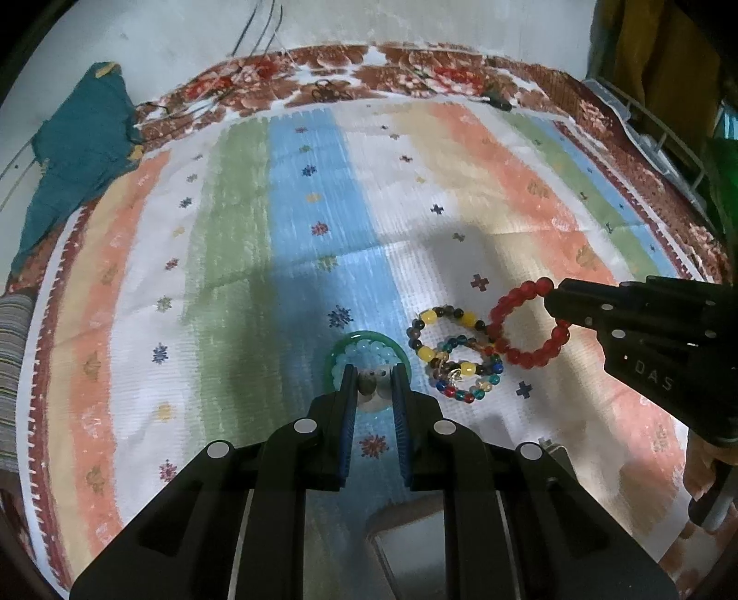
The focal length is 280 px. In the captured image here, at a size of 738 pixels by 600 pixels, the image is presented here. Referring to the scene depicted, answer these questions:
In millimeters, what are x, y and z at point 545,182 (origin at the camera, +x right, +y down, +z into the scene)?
(289, -206, 383)

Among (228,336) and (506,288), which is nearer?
(228,336)

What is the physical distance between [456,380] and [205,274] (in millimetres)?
274

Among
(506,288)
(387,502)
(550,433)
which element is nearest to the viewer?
(387,502)

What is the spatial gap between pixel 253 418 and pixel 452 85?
2.613 ft

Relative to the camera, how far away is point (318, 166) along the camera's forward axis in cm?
36.0

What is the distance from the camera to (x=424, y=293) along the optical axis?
26.6 centimetres

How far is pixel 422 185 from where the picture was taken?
345 mm

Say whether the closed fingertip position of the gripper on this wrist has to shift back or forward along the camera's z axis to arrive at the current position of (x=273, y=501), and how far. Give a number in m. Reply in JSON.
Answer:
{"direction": "back", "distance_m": 0.084}

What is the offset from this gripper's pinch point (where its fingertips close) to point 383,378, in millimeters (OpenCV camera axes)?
(4, -1, -2)

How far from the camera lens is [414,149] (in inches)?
15.34

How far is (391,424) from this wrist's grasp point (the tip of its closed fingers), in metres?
0.103

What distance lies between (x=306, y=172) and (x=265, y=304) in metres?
0.208

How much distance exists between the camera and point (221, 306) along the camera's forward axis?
25.1cm

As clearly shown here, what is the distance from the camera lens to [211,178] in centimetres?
34.7

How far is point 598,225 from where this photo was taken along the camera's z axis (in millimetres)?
351

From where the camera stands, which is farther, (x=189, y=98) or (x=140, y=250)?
(x=189, y=98)

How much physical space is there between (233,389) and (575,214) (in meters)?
0.509

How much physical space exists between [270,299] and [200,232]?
0.490 ft

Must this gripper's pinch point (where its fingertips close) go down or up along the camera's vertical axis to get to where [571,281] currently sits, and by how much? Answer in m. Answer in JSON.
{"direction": "up", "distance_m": 0.050}

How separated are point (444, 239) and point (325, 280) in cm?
13.5

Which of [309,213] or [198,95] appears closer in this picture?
[309,213]

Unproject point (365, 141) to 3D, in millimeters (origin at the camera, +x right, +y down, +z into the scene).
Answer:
(-13, -257, 395)

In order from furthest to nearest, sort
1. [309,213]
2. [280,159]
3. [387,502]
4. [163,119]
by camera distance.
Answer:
[163,119] > [280,159] > [309,213] > [387,502]

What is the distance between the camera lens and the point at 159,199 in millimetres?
329

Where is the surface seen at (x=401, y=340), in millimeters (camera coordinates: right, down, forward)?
(24, 31, 246)

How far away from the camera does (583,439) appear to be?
195 mm
